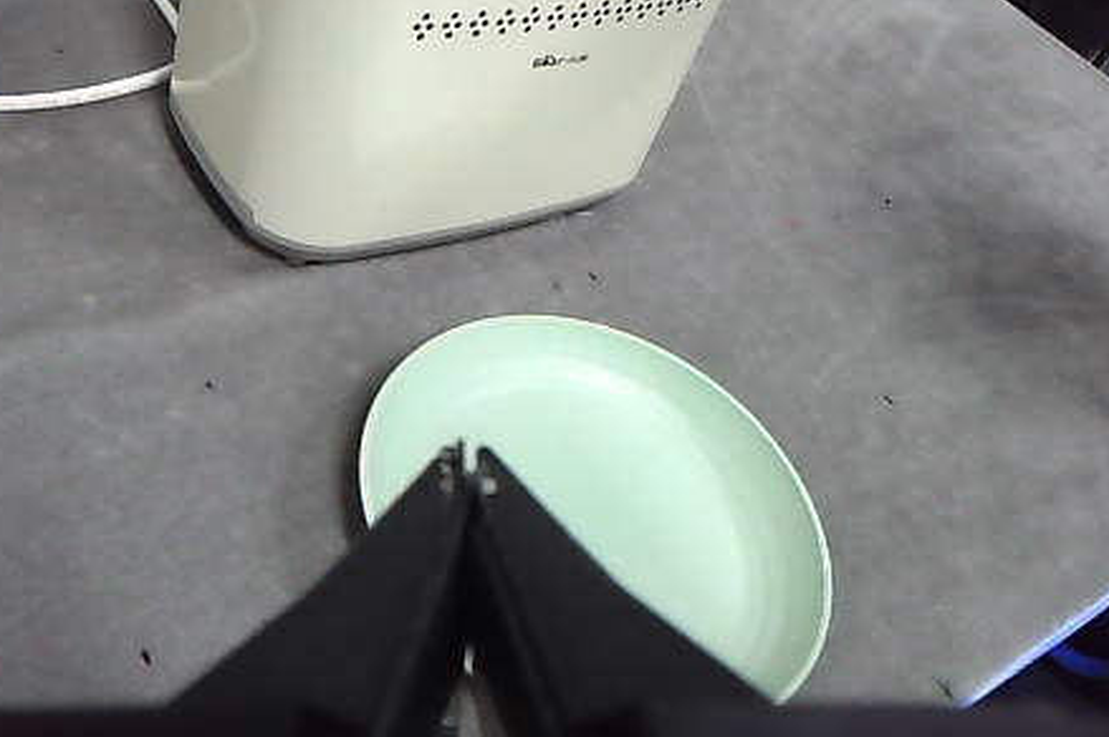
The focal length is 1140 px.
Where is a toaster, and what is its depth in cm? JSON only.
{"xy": [405, 74], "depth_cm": 47.2}
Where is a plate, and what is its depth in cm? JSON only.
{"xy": [653, 465], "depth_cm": 50.8}
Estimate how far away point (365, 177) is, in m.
0.51
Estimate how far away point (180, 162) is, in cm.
58.2
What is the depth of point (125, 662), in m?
0.39
